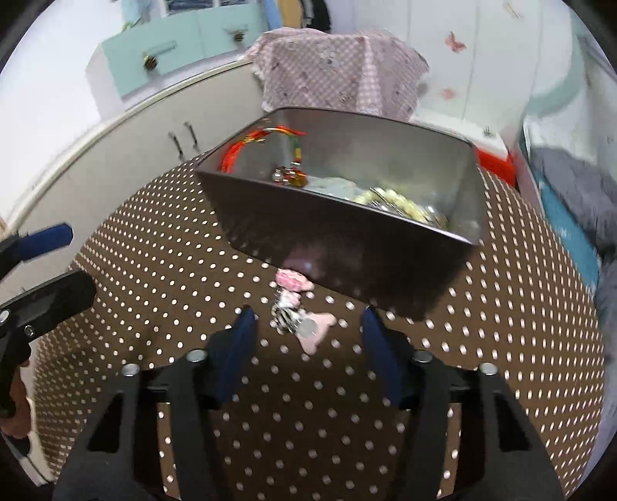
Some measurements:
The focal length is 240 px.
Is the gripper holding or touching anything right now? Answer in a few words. No, nothing.
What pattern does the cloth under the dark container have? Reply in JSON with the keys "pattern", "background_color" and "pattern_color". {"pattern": "polka dots", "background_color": "brown", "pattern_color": "white"}
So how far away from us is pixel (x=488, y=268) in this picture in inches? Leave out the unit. 5
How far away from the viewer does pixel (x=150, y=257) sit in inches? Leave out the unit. 6
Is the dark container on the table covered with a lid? No, its top is open.
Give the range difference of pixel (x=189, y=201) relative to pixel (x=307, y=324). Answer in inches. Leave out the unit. 3
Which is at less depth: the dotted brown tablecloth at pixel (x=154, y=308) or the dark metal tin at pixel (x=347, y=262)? dark metal tin
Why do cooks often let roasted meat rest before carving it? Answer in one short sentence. Resting helps the meat keep more of its juices when it's cut.
